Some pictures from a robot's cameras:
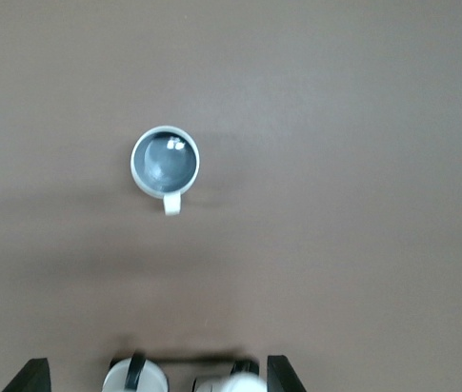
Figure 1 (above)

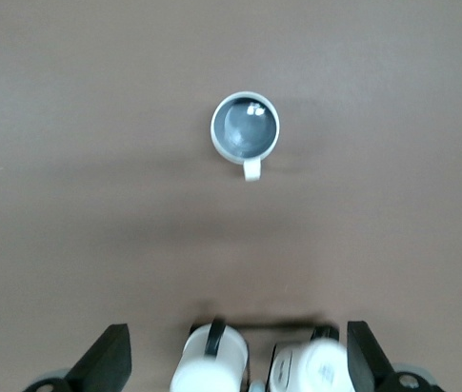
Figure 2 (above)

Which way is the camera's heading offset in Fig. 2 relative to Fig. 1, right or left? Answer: left
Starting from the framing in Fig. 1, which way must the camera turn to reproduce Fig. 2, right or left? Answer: left
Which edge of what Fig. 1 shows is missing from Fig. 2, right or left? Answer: right
